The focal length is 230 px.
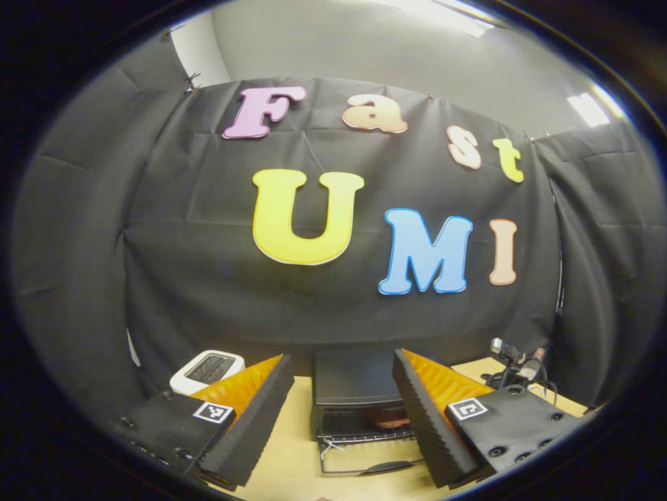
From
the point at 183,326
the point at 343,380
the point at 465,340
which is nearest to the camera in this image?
the point at 343,380

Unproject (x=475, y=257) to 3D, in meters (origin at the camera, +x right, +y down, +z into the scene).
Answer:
(0.542, 0.026, 0.725)

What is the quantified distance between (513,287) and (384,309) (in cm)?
64.2

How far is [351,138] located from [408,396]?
31.94 inches

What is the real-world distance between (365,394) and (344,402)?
51 millimetres

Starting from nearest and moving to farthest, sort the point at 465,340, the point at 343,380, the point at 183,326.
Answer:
1. the point at 343,380
2. the point at 183,326
3. the point at 465,340

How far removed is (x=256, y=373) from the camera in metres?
0.107

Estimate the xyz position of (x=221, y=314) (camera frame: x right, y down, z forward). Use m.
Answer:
(-0.362, 0.232, 0.623)

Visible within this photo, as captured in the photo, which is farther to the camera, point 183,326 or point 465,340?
point 465,340

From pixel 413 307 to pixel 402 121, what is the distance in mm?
801

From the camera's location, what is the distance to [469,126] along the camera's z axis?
745 millimetres

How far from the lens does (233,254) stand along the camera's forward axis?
62.8cm

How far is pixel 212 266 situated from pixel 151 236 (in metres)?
0.289

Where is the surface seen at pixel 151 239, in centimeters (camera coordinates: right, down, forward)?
(-63.6, -5.0, 58.5)

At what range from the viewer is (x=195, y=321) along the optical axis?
0.615 m

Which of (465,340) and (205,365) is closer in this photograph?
(205,365)

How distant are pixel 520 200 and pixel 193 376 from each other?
1425 mm

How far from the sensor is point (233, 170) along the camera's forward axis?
646mm

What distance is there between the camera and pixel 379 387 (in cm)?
36.8

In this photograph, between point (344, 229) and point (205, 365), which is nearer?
point (205, 365)

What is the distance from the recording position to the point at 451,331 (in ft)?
2.294

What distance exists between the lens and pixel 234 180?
0.644 m

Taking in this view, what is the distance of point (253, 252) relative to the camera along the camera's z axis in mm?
636
